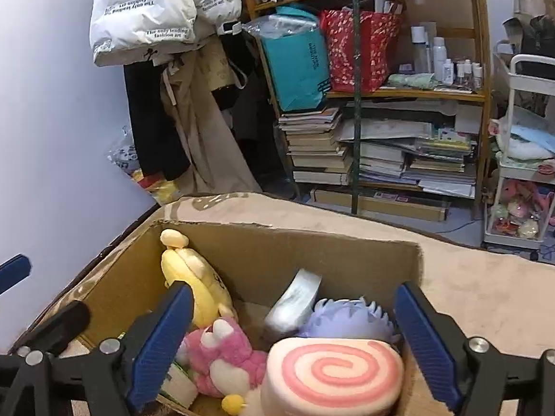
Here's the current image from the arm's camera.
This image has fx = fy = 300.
Q: Would the pink swirl roll have a bigger row number than the tissue pack in an image array where row 0 is the top?
A: yes
Q: If you pan a magnifier downward starting at the photo's top edge, which of the pink swirl roll or the tissue pack does it pass over first?
A: the tissue pack
Q: Pulled directly away from the camera, would the pink swirl roll lead the way ahead of the lilac plush?
A: no
Q: Using a camera frame where z increases straight out from the lens, is the z value of the tissue pack smaller than that of the pink swirl roll?
A: no
